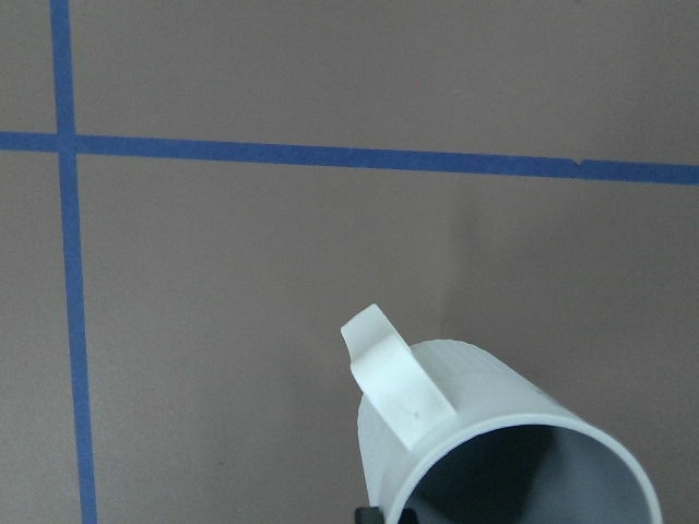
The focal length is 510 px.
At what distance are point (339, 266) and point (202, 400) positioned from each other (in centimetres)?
11.3

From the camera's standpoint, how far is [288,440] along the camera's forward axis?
0.30 meters

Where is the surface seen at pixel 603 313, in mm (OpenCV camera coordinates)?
(135, 26, 271)

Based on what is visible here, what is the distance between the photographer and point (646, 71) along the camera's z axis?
24.7cm

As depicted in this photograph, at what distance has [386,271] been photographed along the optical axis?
0.899 feet

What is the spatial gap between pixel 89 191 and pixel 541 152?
239 mm

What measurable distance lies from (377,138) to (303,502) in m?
0.22

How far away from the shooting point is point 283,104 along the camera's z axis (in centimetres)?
26.0

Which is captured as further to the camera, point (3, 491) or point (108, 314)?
point (3, 491)

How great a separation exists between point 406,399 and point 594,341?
0.501ft

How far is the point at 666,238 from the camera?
26.2 cm

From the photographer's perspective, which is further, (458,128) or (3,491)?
(3,491)

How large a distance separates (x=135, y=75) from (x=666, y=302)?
0.991 feet

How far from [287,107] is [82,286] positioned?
0.502ft

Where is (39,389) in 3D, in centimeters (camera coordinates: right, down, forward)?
(-18.3, 7.4, 29.9)

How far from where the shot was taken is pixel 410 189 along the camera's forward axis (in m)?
0.27

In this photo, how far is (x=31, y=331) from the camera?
29.3 cm

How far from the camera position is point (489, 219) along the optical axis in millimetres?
266

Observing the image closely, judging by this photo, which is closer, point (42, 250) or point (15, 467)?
point (42, 250)

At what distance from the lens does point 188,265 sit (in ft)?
0.92

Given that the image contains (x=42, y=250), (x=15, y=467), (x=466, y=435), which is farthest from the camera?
(x=15, y=467)

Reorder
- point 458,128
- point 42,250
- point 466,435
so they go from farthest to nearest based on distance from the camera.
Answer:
1. point 42,250
2. point 458,128
3. point 466,435

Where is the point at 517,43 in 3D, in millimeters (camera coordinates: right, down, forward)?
(82, -109, 248)
